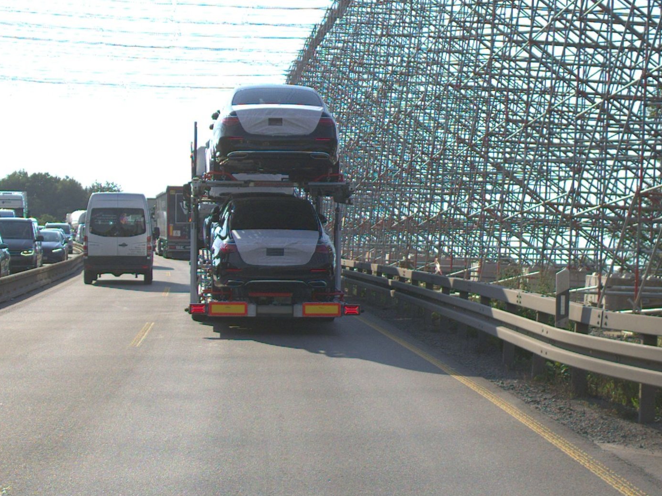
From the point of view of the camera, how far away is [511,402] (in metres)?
15.1

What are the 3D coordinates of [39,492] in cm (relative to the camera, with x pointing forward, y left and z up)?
(956, 170, -142)

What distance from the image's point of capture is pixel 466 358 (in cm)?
2065

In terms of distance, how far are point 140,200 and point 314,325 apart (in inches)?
772

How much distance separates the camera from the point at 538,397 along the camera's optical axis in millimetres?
15568

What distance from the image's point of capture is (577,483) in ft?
33.5

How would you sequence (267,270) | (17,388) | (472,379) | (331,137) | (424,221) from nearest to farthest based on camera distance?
(17,388)
(472,379)
(331,137)
(267,270)
(424,221)

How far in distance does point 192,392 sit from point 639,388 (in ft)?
13.7

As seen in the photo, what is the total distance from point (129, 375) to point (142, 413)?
11.6ft

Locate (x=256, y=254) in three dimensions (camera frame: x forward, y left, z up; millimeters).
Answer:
(23605, 1079, -86)

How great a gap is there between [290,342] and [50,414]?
31.0ft

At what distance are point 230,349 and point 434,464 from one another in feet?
33.4

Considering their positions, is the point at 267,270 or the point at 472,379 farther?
the point at 267,270

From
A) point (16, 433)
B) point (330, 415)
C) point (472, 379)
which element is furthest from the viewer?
point (472, 379)

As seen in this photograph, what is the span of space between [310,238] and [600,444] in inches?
467

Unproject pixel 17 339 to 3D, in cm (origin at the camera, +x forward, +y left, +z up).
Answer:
(2233, 427, -124)

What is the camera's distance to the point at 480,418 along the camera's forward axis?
45.0 ft

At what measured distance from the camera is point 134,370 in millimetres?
17821

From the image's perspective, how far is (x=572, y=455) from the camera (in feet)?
37.7

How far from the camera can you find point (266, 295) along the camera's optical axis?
25.4 m

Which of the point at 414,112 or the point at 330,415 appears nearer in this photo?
the point at 330,415

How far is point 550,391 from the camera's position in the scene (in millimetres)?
16095

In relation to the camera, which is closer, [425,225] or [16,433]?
[16,433]
